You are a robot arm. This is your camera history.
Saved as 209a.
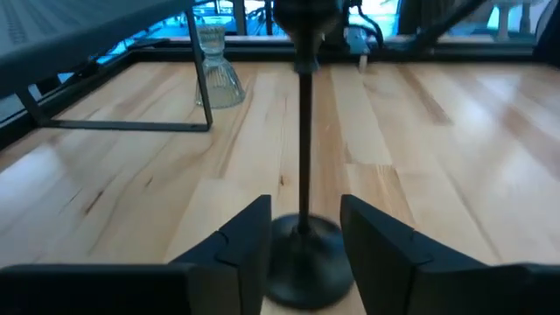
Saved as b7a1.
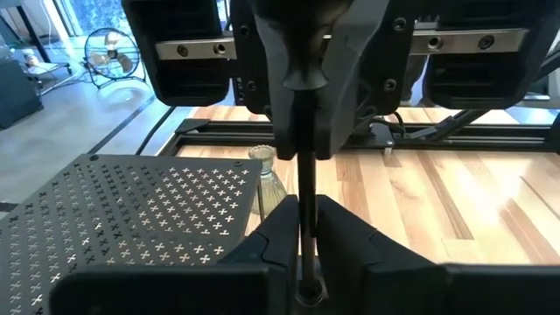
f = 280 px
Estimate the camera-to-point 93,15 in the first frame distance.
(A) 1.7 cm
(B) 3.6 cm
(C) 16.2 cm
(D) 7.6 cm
C

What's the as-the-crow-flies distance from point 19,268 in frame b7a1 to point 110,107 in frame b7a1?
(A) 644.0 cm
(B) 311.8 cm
B

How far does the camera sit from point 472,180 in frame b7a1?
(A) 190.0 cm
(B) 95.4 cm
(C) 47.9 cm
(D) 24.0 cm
C

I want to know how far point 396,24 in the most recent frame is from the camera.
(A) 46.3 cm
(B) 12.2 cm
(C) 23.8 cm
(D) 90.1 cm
B

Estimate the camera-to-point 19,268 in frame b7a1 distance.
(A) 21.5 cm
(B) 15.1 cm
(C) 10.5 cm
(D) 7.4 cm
A

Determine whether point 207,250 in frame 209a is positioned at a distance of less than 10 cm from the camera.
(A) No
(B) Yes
B

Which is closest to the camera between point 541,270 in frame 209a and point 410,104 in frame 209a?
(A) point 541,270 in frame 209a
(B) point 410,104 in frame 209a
A

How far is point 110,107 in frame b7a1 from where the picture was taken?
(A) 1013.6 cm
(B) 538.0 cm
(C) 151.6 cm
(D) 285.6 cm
D

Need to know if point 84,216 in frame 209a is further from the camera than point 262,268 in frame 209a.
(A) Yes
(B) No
A

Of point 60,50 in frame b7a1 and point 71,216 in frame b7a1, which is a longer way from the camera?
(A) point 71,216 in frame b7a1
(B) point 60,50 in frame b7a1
B

